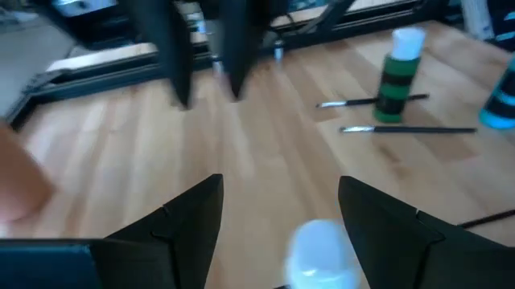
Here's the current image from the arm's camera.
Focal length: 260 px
Input: The green bottle at [398, 76], length end to end? I need it in inches.
Output: About 4.0 inches.
Input: Give me the width of the green bottle at [398, 76], please. I need it in inches.
Output: About 1.2 inches.
Input: Of the two, the tiny white-capped bottle at [318, 253] and the green bottle at [398, 76], which is closest to the camera?
Output: The tiny white-capped bottle.
